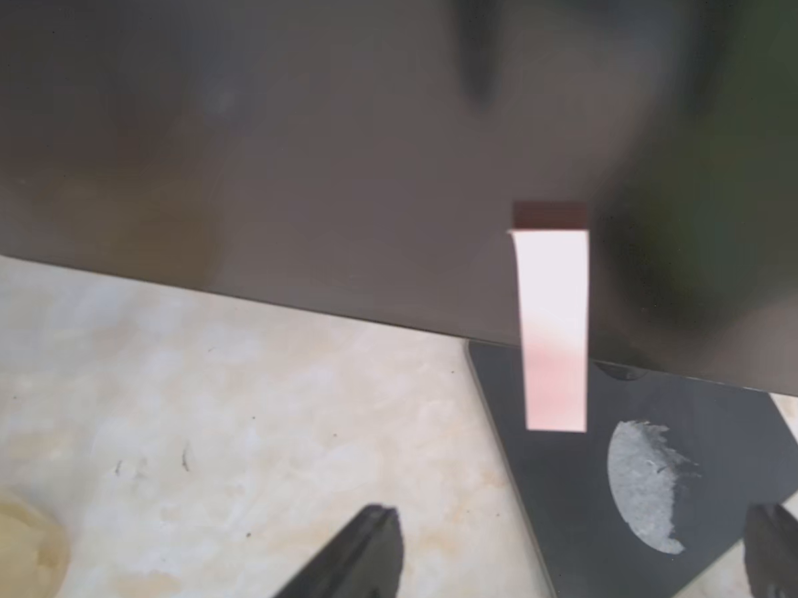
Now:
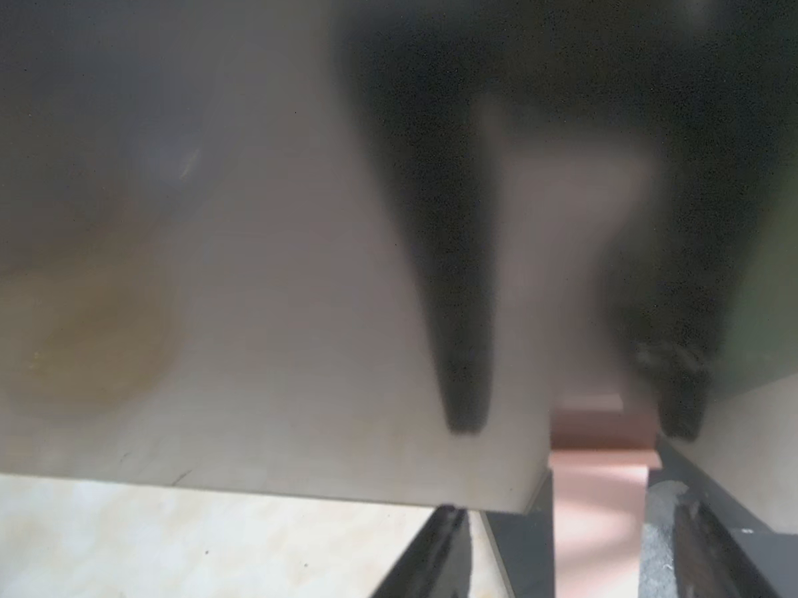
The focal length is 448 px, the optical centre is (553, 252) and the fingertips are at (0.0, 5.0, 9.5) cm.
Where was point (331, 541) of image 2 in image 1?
[355, 417]
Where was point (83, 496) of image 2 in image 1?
[153, 367]
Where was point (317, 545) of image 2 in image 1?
[344, 420]
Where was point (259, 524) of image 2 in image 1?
[296, 400]
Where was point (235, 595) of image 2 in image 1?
[277, 452]
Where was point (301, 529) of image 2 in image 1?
[330, 407]
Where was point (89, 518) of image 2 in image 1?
[159, 384]
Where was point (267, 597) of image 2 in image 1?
[303, 456]
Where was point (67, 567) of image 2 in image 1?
[144, 419]
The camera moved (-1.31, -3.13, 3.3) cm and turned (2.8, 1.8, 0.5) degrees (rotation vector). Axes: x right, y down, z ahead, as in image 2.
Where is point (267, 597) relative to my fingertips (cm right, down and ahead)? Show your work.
Same point in image 1: (303, 456)
Lens distortion: small
Corrected for the turn = (303, 456) rotated by (-2.8, -1.8, -0.5) degrees = (280, 490)
Disparity in y = 490 - 597 = -107 px
Pixels from centre = 490 - 252 = 238 px
Depth = (focal length * move down - pixels from centre * move ahead) / disparity = (448 * (-3.13) - 238 * 3.3) / (-107) = (-1402.24 - 785.4) / (-107) = -2187.64 / (-107) = 20.4 cm
Right of the camera ≈ -13.1 cm
Down from the camera ≈ 14.7 cm
Offset = (right, down, depth) - fingertips = (-13.1, 14.7, 20.4) - (0.0, 5.0, 9.5) = (-13.1, 9.7, 10.9) cm
Between the fingers? no
